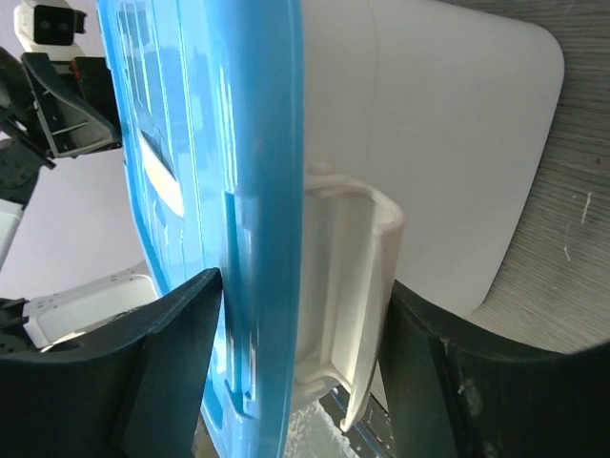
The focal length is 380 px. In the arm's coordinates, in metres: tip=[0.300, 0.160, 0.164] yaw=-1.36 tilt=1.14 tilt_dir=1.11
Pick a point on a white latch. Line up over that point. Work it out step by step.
White latch: at (353, 224)
Spot straight below the gripper: (430, 247)
Error right in the image ≈ 0.033 m, ignoring height (the point only appears left of the landing spot because of the viewpoint)
Error up in the image ≈ 0.029 m
Image right, in the arm's axes = (cos(yaw), sin(yaw)) = (cos(-1.36), sin(-1.36)) = (0.209, -0.978)
Image up, in the arm's axes = (-sin(yaw), cos(yaw)) = (0.978, 0.209)
Move = error right × image right + error up × image up = 0.033 × (0.209, -0.978) + 0.029 × (0.978, 0.209) = (0.035, -0.026) m
New position = tip + move = (0.300, 0.160) + (0.035, -0.026) = (0.335, 0.134) m
Length of the move = √(0.035² + (-0.026)²) = 0.044 m
Lined up already (within 0.02 m)? 0.044 ≥ 0.02, so no
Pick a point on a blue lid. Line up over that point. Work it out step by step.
Blue lid: at (227, 174)
Spot straight below the gripper: (430, 247)
Error right in the image ≈ 0.026 m, ignoring height (the point only appears left of the landing spot because of the viewpoint)
Error up in the image ≈ 0.047 m
Image right, in the arm's axes = (cos(yaw), sin(yaw)) = (cos(-1.36), sin(-1.36)) = (0.209, -0.978)
Image up, in the arm's axes = (-sin(yaw), cos(yaw)) = (0.978, 0.209)
Move = error right × image right + error up × image up = 0.026 × (0.209, -0.978) + 0.047 × (0.978, 0.209) = (0.051, -0.016) m
New position = tip + move = (0.300, 0.160) + (0.051, -0.016) = (0.351, 0.144) m
Length of the move = √(0.051² + (-0.016)²) = 0.053 m
Lined up already (within 0.02 m)? 0.053 ≥ 0.02, so no
